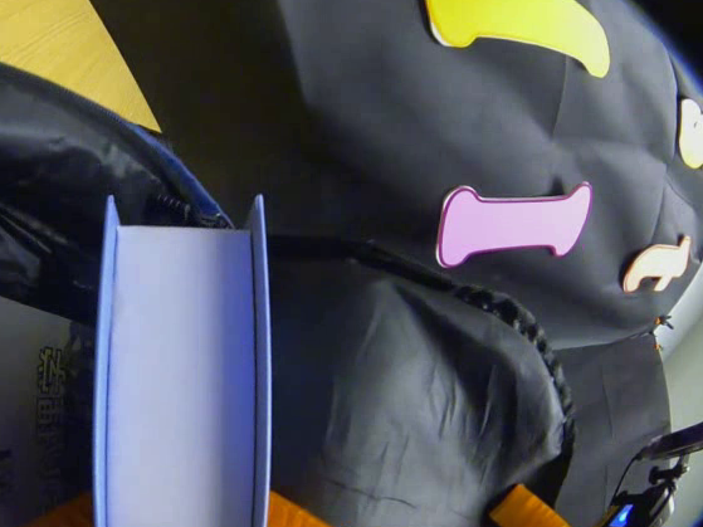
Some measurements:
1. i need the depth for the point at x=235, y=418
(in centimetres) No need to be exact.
approximately 9cm
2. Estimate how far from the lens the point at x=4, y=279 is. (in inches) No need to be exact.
approximately 5in
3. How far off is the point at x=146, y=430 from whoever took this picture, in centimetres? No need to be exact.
approximately 8cm
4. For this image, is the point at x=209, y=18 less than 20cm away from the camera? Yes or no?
no
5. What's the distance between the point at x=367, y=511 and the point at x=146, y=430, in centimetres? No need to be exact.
approximately 12cm
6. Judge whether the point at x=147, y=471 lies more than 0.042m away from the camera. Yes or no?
yes
